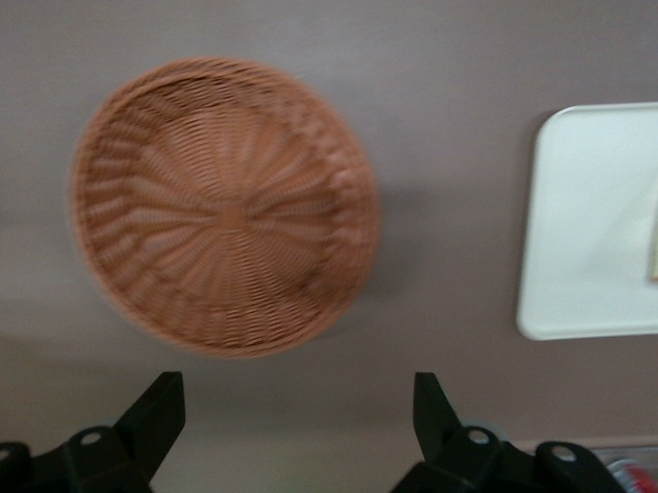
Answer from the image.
Q: how much to nudge the hand left or right for the basket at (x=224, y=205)
Measure in centimetres. Use signs: + is right.
A: -9.8
Q: How far to go forward till I'm level with the basket? Measure in centimetres.
A: 26.7
